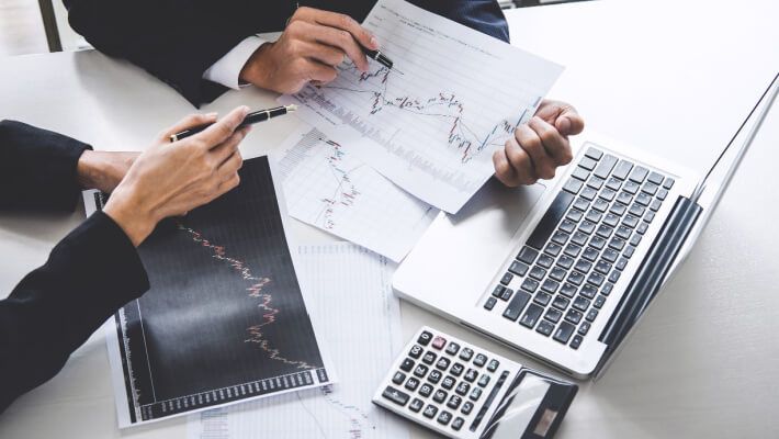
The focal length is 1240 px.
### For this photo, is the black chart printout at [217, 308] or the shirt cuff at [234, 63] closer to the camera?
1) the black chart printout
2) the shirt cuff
1

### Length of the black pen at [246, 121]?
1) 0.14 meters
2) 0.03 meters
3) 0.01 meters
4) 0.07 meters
1

